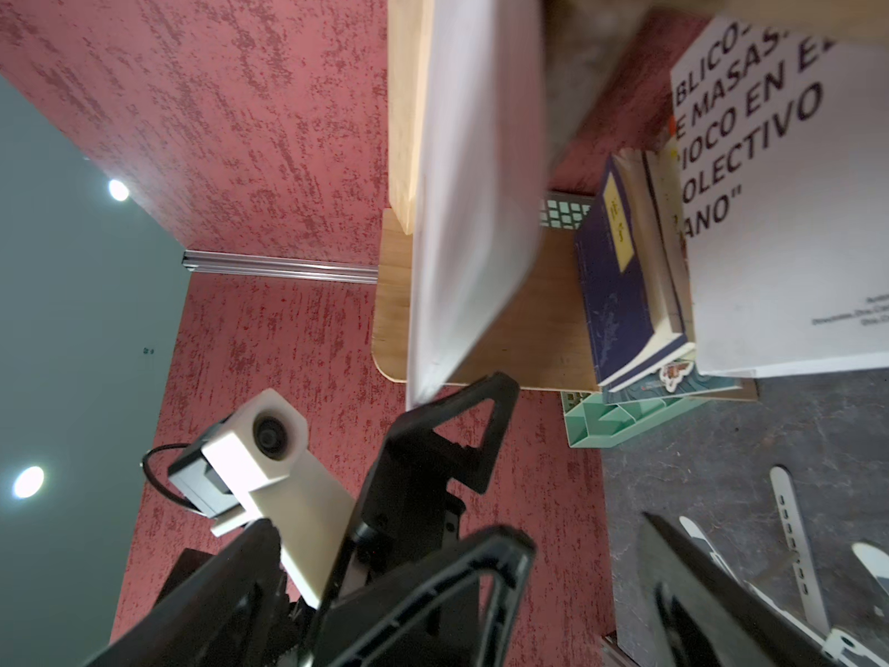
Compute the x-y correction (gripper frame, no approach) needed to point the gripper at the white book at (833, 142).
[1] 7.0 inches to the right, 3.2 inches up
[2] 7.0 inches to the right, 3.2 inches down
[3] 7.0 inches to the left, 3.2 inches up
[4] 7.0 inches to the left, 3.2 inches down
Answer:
1
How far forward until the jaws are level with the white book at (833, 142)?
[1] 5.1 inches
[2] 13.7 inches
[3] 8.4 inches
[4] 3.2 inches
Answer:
1
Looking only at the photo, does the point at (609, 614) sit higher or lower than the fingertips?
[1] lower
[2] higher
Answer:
1
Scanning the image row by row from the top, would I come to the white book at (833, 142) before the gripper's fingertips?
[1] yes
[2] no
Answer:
1
